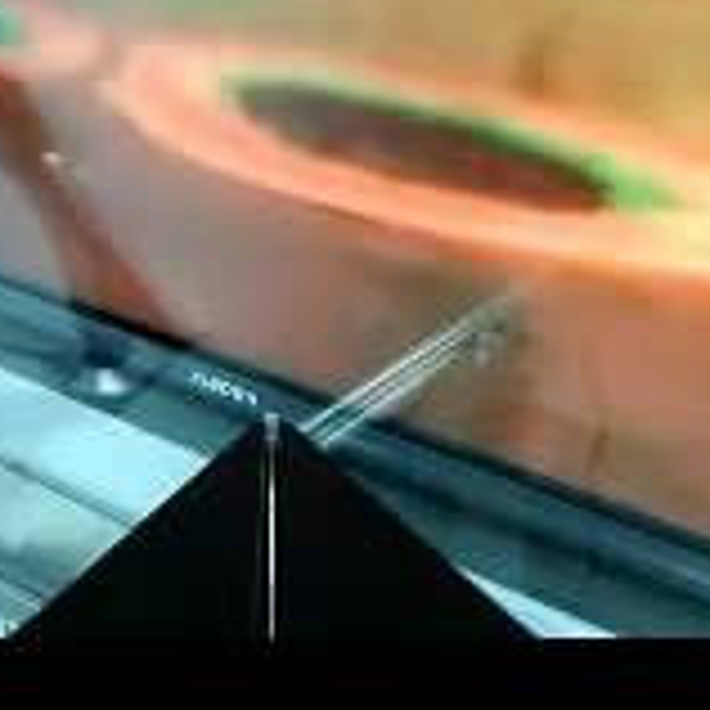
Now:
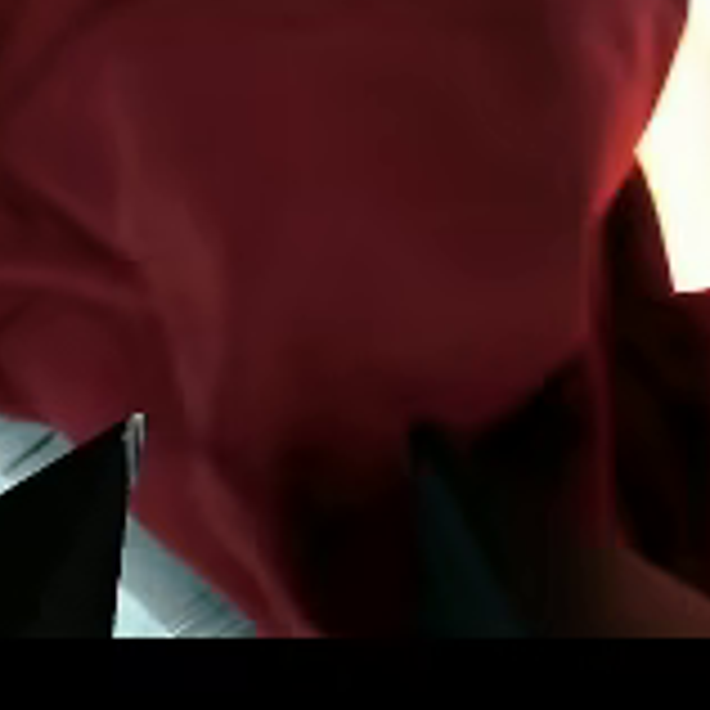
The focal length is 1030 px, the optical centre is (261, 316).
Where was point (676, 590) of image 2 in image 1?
on the gripper
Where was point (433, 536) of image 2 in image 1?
on the gripper
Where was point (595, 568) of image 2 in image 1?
on the gripper
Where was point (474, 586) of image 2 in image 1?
on the gripper
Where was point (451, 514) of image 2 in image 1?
on the gripper
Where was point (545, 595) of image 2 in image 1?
on the gripper
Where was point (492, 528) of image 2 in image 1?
on the gripper
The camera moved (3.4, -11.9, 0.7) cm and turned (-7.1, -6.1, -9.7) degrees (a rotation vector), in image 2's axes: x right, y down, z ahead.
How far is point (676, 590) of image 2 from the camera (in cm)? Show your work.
Same point in image 1: it moves with the camera, so can't triangulate
Depth by eye ≈ 13.2 cm
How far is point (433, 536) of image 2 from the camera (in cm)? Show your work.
Same point in image 1: it moves with the camera, so can't triangulate
Depth by eye ≈ 17.9 cm
